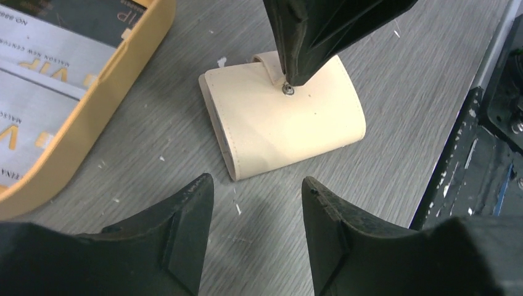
**Question:** Please report the distance between the lens and the beige card holder @ (x=277, y=129).
**Answer:** roughly 17.0 cm

**Question:** gripper to the beige card holder @ (x=277, y=129): go left or go right?
**Answer:** right

